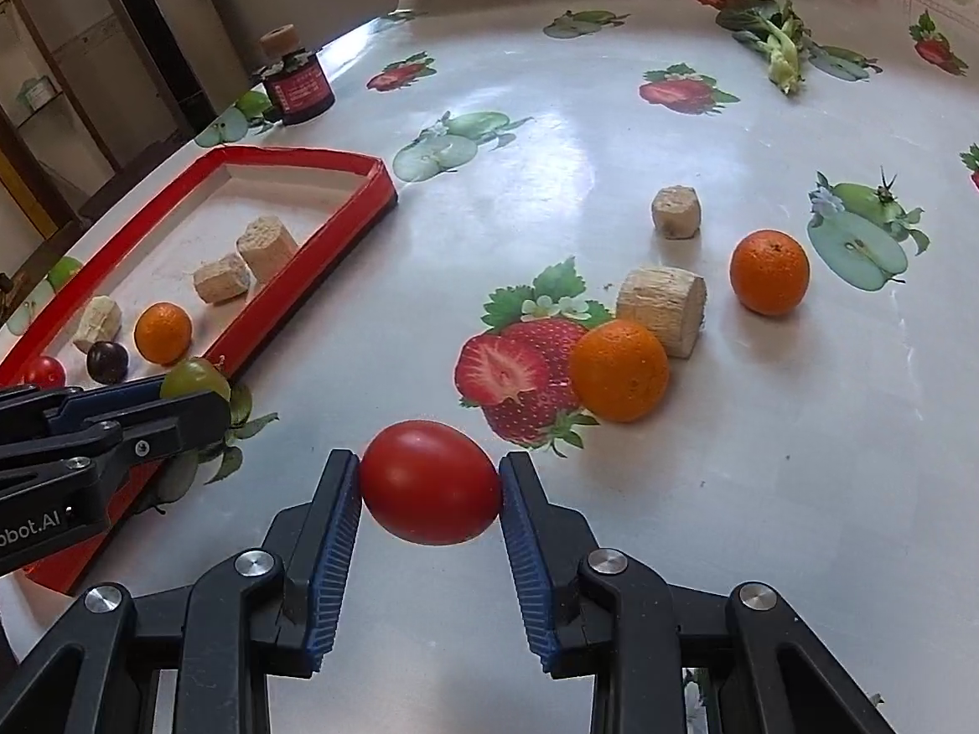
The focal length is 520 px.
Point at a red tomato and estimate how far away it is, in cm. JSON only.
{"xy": [428, 483], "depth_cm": 10.9}
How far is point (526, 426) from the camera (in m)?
0.190
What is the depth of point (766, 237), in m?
0.174
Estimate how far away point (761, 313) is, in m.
0.181
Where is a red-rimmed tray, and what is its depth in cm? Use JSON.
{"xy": [270, 305], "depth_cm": 24.5}
